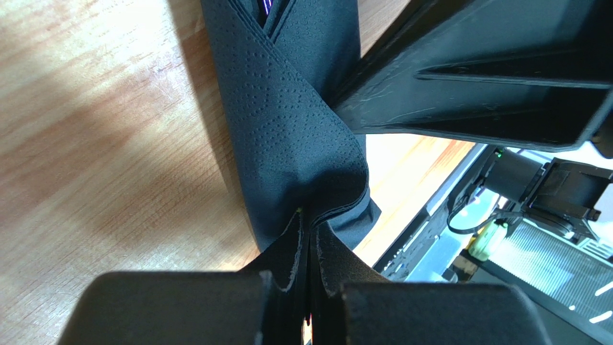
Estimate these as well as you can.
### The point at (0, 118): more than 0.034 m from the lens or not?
Yep

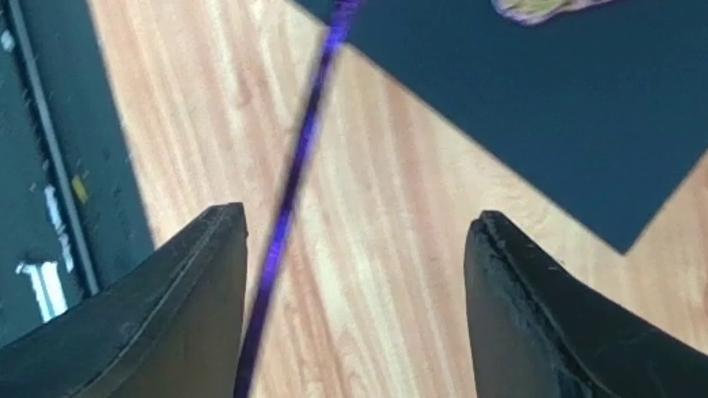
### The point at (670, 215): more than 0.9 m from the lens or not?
Nope

